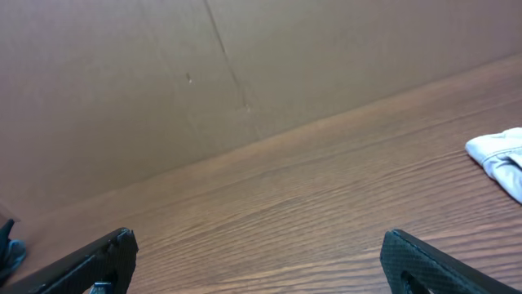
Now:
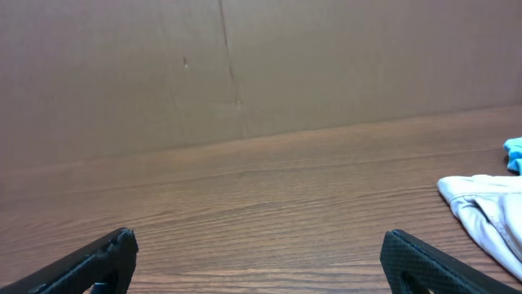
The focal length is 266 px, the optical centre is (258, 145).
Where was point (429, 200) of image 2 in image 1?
[460, 166]
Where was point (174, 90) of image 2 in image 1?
[184, 106]
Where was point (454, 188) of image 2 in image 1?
[485, 148]
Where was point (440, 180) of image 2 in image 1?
[468, 143]
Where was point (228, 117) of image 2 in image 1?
[240, 122]
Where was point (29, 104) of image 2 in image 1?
[58, 147]
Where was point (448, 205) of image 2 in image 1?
[481, 167]
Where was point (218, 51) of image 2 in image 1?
[217, 60]
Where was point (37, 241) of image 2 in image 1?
hidden
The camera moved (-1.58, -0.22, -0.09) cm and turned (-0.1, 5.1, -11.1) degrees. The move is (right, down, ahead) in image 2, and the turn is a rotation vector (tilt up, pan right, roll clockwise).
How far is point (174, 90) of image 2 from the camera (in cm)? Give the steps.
In image 1: (184, 106)
Lens distortion: small
Without the rotation = (184, 106) rotated by (0.1, -5.1, 11.1) degrees = (167, 88)
Disparity in x = 167 - 174 = -7 px, too small to triangulate
Depth ≈ 61.5 cm
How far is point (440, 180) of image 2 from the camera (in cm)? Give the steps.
In image 1: (468, 143)
Lens distortion: small
Without the rotation = (468, 143) rotated by (0.1, -5.1, 11.1) degrees = (429, 178)
Disparity in x = 429 - 440 = -11 px
Pixels from centre = 429 - 258 = 171 px
Depth = (focal length · move right - pixels from centre · move ahead) / disparity = (266 · (-1.58) - 171 · (-0.09)) / (-11) = (-420.28 - (-15.39)) / (-11) = -404.89 / (-11) = 36.8 cm
